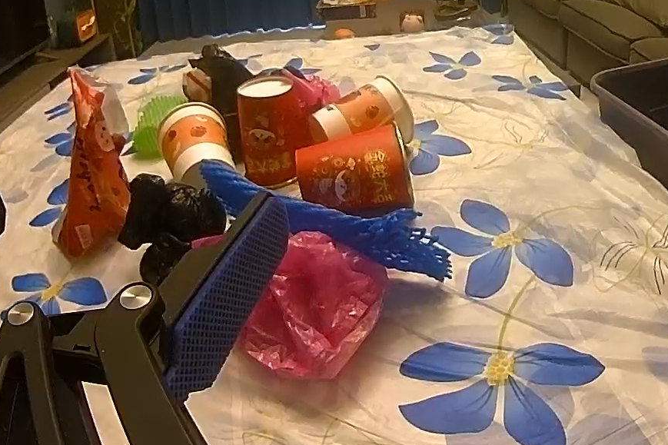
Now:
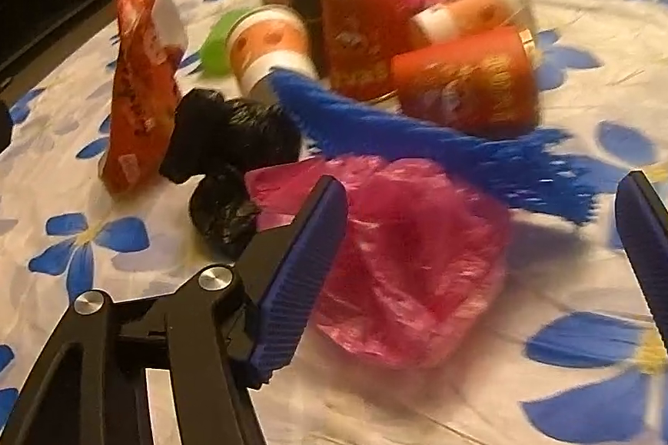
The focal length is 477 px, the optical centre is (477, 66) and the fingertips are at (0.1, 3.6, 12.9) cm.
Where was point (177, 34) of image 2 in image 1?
[121, 126]
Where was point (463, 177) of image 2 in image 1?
[347, 244]
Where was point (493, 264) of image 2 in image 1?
[372, 306]
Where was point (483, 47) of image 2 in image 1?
[367, 143]
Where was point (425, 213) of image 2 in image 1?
[319, 269]
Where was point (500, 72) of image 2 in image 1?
[379, 164]
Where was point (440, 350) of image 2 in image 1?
[335, 365]
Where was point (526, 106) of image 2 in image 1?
[401, 190]
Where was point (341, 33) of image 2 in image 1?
[253, 128]
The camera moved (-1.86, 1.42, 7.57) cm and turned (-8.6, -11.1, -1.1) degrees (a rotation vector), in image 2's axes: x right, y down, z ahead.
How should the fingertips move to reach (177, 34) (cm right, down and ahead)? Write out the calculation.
In image 1: (121, 126)
Lens distortion: too large to triangulate
Depth by eye ~ 27.8 cm
Right of the camera ~ -20.4 cm
Down from the camera ~ -2.2 cm
Offset = (right, down, depth) - fingertips = (-20.4, -2.2, 27.8) - (0.1, 3.6, 12.9) = (-20.5, -5.8, 14.9) cm
Between the fingers? no
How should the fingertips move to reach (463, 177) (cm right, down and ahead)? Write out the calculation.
In image 1: (347, 244)
Lens distortion: too large to triangulate
Depth by eye ~ 19.9 cm
Right of the camera = (x - centre x) * depth / focal length = (463 - 477) * 19.9 / 477 = -0.6 cm
Down from the camera = (y - centre y) * depth / focal length = (177 - 66) * 19.9 / 477 = 4.6 cm
Offset = (right, down, depth) - fingertips = (-0.6, 4.6, 19.9) - (0.1, 3.6, 12.9) = (-0.7, 1.0, 7.0) cm
Between the fingers? no
